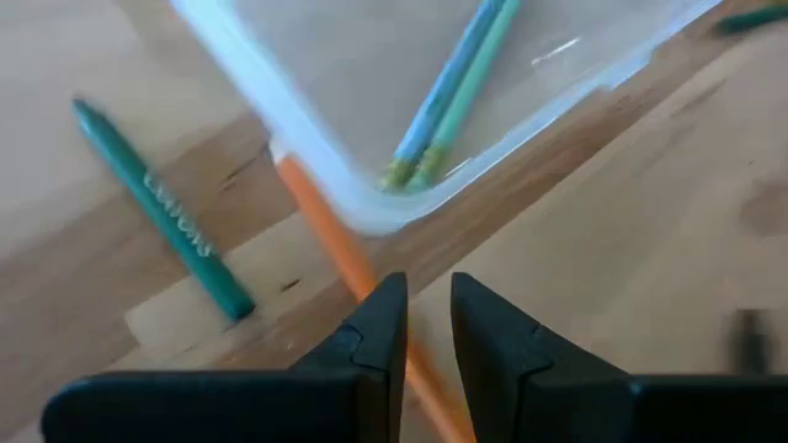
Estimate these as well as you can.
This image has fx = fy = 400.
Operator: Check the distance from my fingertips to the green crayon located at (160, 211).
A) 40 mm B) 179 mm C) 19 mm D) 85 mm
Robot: D
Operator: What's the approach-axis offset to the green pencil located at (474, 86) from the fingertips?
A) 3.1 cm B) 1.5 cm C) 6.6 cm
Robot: C
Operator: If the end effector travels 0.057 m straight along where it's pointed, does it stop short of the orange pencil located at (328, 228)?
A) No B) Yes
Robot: A
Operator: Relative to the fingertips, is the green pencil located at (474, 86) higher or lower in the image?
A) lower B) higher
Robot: B
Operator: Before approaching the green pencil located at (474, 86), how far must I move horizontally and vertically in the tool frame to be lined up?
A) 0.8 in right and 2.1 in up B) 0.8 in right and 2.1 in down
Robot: A
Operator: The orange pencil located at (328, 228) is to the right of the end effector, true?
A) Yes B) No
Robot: B
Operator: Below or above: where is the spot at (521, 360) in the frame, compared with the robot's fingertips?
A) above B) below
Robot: B
